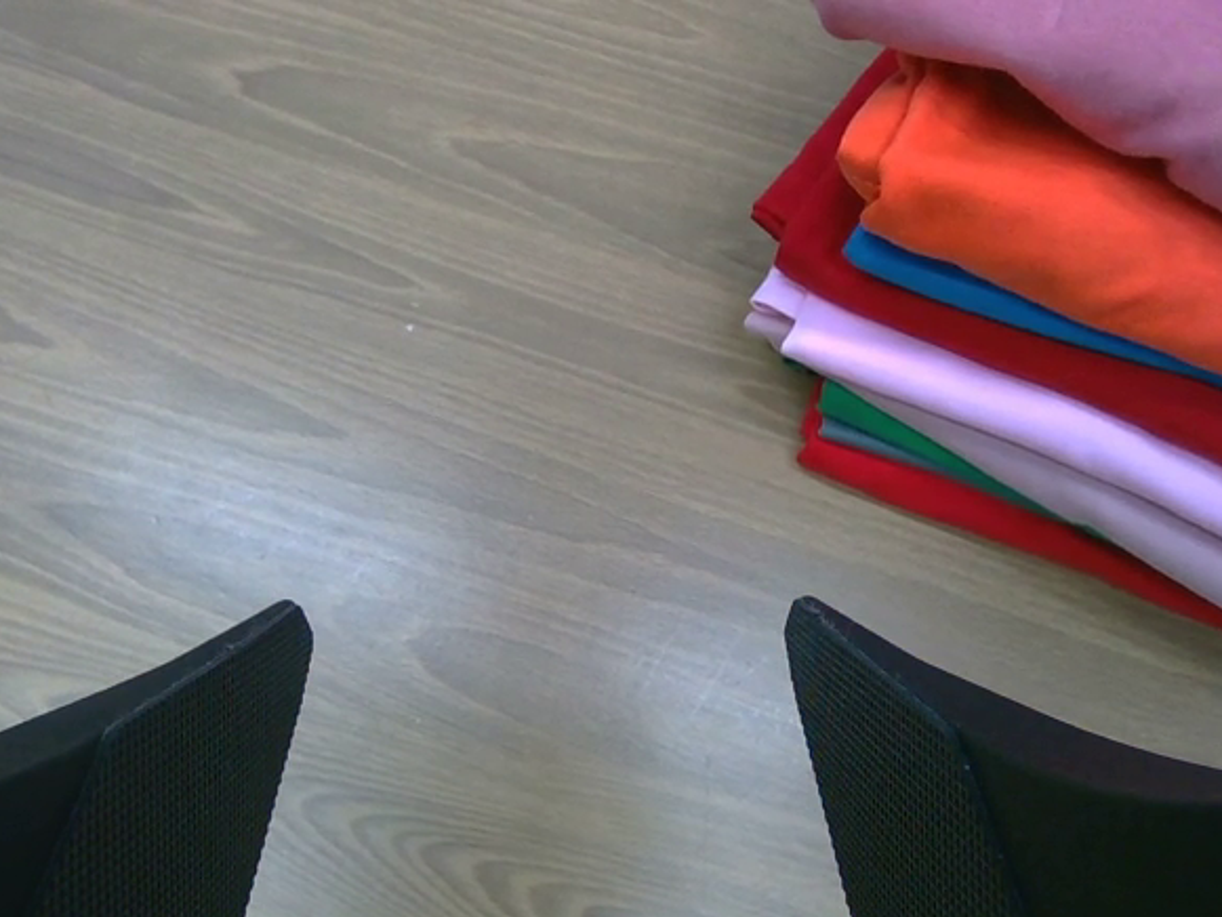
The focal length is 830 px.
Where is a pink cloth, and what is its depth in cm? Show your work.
Location: (857, 352)
Edge pixels: (991, 435), (1015, 379)
Span in pixels = √((1015 - 991)² + (435 - 379)²) = 61 px
True span ≈ 1.9 cm
Distance = focal length × true span / span in pixels = 830 × 1.9 / 61 = 25.9 cm
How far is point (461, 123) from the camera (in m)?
0.374
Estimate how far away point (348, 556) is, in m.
0.324
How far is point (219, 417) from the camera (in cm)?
33.8
